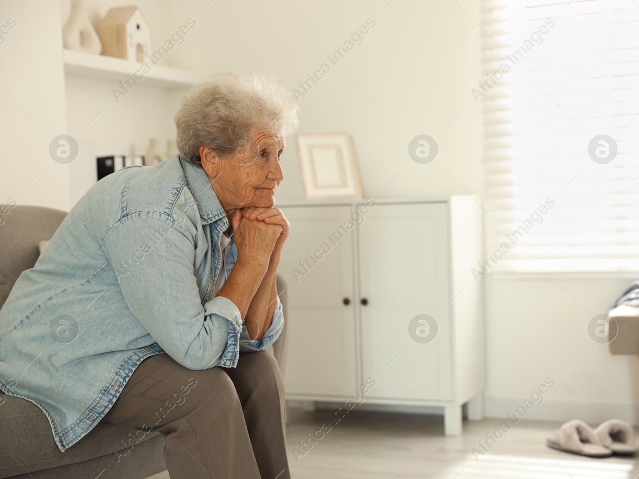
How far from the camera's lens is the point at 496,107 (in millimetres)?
3030

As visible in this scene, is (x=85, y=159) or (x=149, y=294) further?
(x=85, y=159)

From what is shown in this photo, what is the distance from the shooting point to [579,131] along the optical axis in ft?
9.55

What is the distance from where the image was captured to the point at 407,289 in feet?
9.31

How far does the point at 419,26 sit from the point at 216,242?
199 cm

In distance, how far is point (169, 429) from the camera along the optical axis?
1354 millimetres

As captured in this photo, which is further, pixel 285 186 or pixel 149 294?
pixel 285 186

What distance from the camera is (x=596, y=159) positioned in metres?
2.89

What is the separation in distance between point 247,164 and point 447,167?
5.75ft

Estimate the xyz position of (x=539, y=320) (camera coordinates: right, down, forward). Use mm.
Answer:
(1000, 369, 3015)

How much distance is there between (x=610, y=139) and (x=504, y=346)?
1.03 m

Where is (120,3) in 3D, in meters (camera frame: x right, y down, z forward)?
(-0.98, -1.16, 3.32)

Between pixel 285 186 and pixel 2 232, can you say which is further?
pixel 285 186

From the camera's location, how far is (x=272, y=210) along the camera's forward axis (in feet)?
5.31

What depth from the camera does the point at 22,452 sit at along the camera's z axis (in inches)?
55.2

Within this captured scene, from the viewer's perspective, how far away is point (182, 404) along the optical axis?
4.34 feet

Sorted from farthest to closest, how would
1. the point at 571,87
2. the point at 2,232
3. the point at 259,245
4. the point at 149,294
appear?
1. the point at 571,87
2. the point at 2,232
3. the point at 259,245
4. the point at 149,294

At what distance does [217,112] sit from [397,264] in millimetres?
1482

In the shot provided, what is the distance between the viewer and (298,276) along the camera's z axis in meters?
2.99

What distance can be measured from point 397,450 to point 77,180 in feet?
5.73

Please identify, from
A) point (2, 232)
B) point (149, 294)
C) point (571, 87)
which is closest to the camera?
point (149, 294)

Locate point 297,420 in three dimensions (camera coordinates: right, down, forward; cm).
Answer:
(-10, 84, 312)

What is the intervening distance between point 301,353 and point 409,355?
1.64 feet
